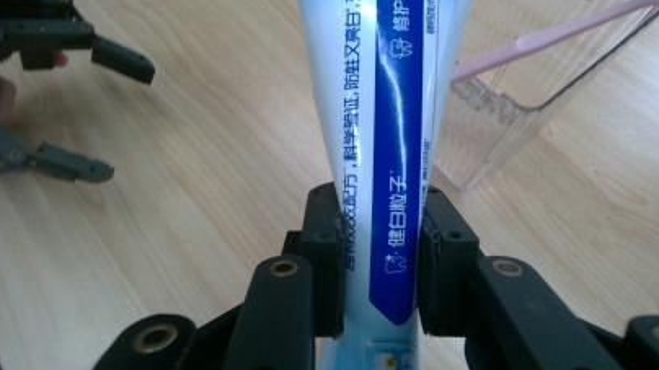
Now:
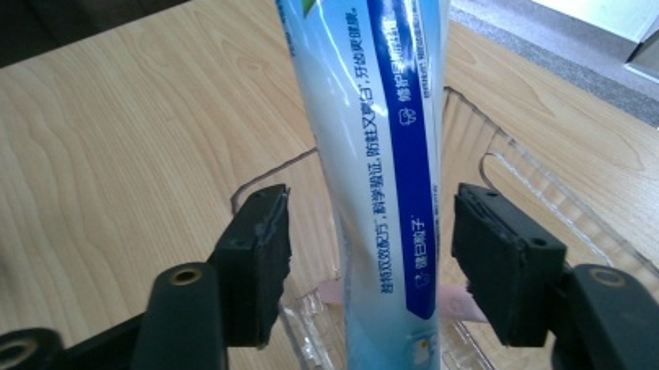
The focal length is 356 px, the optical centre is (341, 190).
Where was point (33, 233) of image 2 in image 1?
[163, 80]
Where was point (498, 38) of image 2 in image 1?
out of view
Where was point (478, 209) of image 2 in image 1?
on the gripper
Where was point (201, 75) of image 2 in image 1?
out of view
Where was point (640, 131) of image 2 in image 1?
out of view
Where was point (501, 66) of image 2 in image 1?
out of view
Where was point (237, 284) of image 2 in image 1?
on the gripper
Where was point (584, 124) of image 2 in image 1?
out of view
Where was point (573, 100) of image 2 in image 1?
out of view
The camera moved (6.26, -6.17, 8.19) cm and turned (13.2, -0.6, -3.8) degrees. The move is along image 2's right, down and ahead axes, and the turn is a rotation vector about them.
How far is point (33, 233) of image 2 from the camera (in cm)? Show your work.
In image 1: (163, 80)
Lens distortion: small
Without the rotation = (163, 80) rotated by (-13.2, 0.6, 3.8) degrees = (180, 155)
Disparity in x = 180 - 33 = 147 px
Pixels from centre = 180 - 341 = -161 px
Depth = (focal length * move right - pixels from centre * move ahead) / disparity = (356 * 6.26 - (-161) * 8.19) / 147 = (2228.56 - (-1318.59)) / 147 = 3547.15 / 147 = 24.1 cm
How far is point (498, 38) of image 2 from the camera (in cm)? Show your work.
In image 1: out of view, so can't triangulate
Depth ≈ 134.6 cm
